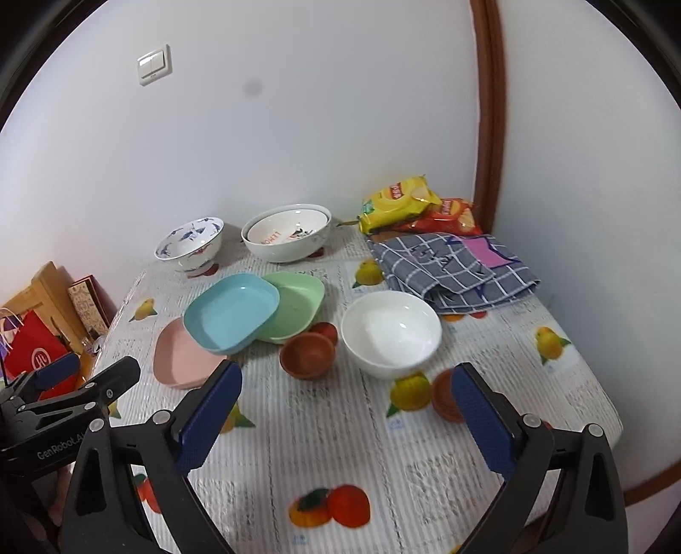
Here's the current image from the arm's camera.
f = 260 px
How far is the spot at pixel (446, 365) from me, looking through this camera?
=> approx. 32.8 cm
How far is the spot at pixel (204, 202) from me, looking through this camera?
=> approx. 56.9 cm
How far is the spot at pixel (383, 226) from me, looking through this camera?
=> approx. 58.0 cm
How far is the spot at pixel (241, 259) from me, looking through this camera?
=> approx. 56.5 cm
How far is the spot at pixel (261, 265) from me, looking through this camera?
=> approx. 53.9 cm
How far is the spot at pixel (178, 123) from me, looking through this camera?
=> approx. 43.1 cm
